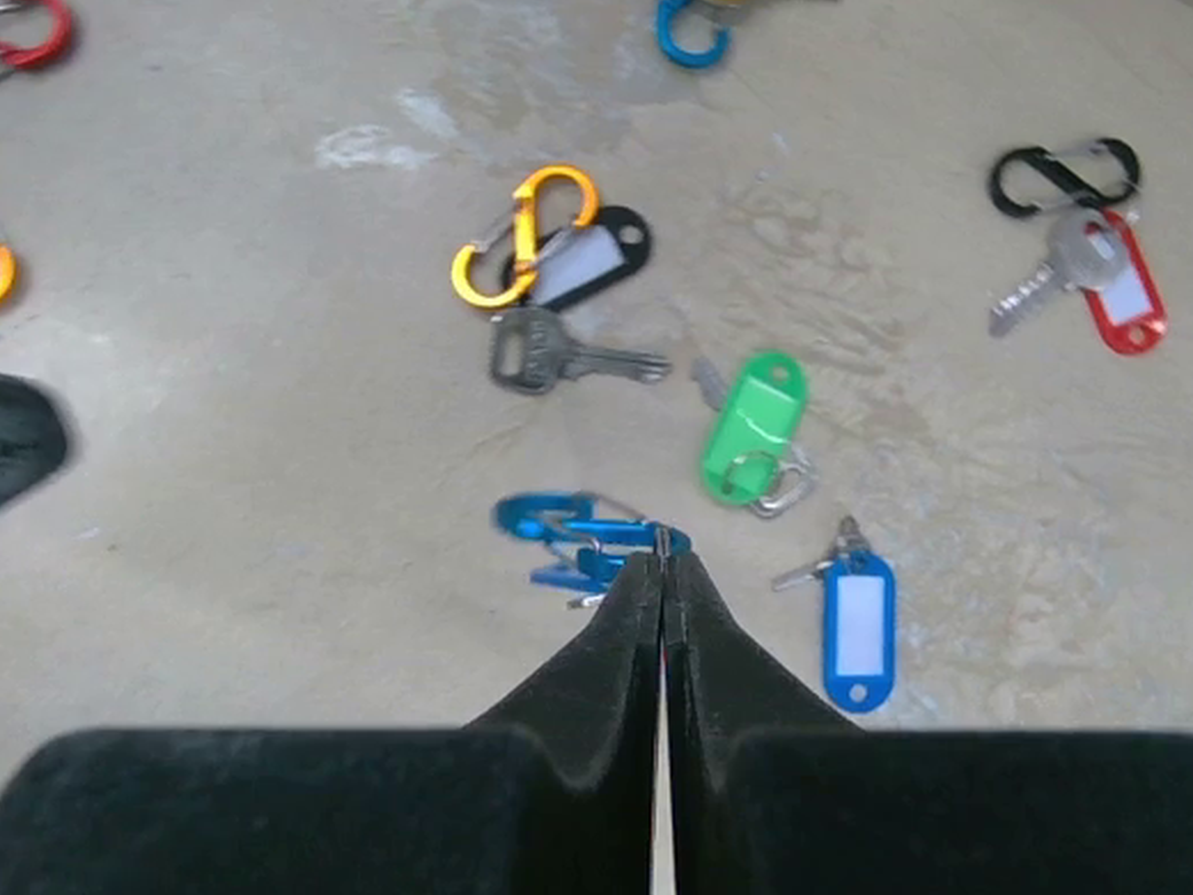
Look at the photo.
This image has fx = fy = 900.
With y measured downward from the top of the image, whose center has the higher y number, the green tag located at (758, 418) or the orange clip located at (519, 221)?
the green tag
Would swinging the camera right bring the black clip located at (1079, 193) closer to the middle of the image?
yes
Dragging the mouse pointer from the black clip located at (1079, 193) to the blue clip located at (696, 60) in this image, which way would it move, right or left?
left
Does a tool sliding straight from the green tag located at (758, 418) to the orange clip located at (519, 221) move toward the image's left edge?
yes
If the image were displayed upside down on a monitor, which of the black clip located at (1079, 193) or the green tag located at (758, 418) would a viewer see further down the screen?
the black clip
